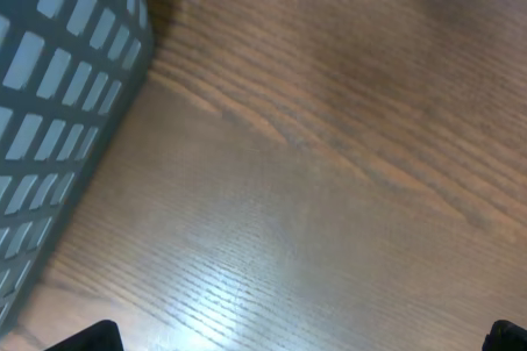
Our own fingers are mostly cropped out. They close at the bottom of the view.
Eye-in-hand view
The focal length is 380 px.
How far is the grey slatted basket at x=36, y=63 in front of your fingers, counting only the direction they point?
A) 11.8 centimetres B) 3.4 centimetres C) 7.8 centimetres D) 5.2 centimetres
A) 11.8 centimetres
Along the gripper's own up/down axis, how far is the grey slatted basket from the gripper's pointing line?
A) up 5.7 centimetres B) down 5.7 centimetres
A) up 5.7 centimetres
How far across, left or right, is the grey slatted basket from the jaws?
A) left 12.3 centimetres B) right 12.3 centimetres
A) left 12.3 centimetres
